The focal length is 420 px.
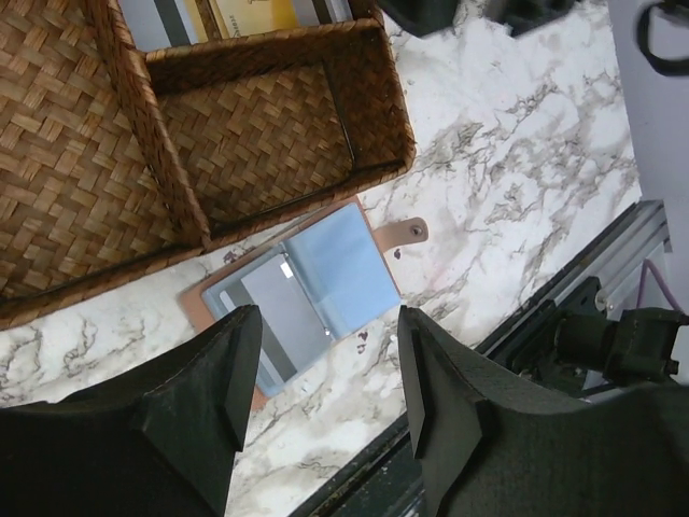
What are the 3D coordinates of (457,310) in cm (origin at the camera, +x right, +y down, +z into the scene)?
(11.1, 4.8, 43.1)

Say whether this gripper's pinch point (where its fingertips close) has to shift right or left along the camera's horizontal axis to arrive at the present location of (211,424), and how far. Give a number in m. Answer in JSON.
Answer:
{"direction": "left", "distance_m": 0.025}

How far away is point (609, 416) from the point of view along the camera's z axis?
0.125 ft

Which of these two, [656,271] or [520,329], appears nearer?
[520,329]

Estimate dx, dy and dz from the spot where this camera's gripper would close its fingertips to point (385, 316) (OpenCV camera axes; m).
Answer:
(0.041, 0.028, 0.233)

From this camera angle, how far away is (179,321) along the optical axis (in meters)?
0.286

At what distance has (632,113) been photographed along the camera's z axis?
0.606 meters

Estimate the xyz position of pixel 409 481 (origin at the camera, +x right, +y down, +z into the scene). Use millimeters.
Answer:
(61, 215, 413)

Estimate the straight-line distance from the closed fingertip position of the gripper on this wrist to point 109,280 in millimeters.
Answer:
122

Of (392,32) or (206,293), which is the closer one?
(206,293)

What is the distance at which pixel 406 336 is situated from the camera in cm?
13.7

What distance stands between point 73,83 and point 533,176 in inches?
17.53

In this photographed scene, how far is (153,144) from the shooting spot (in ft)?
0.747

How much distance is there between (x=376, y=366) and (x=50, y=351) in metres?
0.245

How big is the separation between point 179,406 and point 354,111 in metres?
0.284

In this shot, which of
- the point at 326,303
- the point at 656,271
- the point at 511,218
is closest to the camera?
the point at 326,303

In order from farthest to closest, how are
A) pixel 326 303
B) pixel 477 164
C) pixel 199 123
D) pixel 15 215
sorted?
pixel 477 164 > pixel 326 303 > pixel 199 123 > pixel 15 215

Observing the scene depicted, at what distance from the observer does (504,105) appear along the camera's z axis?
1.477 feet

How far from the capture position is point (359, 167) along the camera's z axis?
34.2 centimetres

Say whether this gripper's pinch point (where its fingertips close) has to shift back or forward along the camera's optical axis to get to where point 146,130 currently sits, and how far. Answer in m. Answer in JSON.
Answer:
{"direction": "forward", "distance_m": 0.078}

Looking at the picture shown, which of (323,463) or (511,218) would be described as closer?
(323,463)

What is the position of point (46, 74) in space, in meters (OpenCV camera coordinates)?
(-0.172, -0.108, 0.238)

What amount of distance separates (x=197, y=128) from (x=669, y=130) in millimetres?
643

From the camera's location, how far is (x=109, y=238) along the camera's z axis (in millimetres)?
260

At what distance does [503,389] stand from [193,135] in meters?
0.267

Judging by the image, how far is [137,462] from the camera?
6.4 cm

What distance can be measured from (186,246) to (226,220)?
40mm
